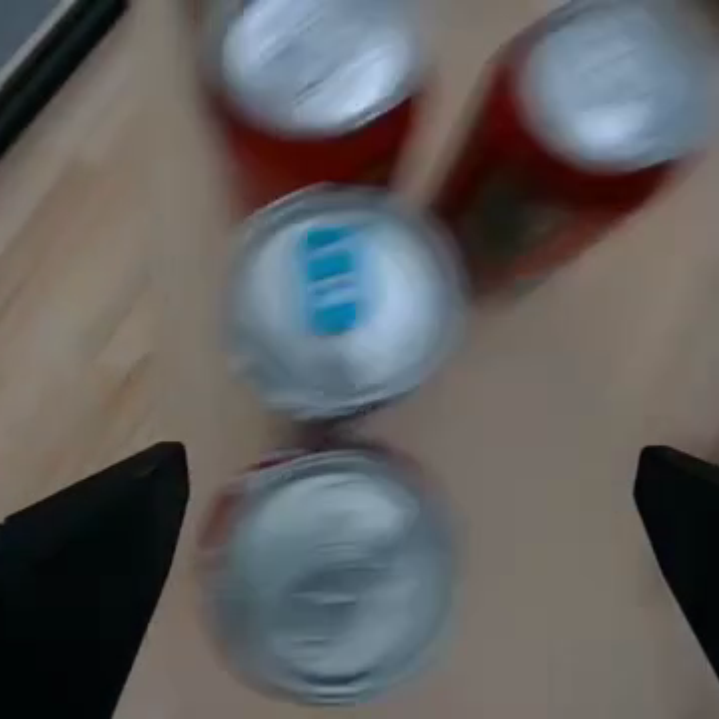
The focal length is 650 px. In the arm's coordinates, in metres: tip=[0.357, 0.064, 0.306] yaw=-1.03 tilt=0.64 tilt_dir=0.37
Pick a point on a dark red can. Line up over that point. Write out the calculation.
Dark red can: pixel (324, 576)
Spot straight below the gripper: (384, 496)
Offset right in the picture ≈ -0.014 m
Offset up in the picture ≈ -0.017 m
Picture right, in the arm's axes = (cos(yaw), sin(yaw)) = (cos(-1.03), sin(-1.03)) = (0.515, -0.857)
Picture up, in the arm's axes = (-sin(yaw), cos(yaw)) = (0.857, 0.515)
Move = offset right * picture right + offset up * picture up = -0.014 * (0.515, -0.857) + (-0.017) * (0.857, 0.515) = (-0.022, 0.003) m
Target = tip + move = (0.357, 0.064) + (-0.022, 0.003) = (0.335, 0.067) m
Distance to move = sqrt((-0.022)^2 + 0.003^2) = 0.022 m
Lined up before moving (within 0.02 m)? 0.022 >= 0.02, so no
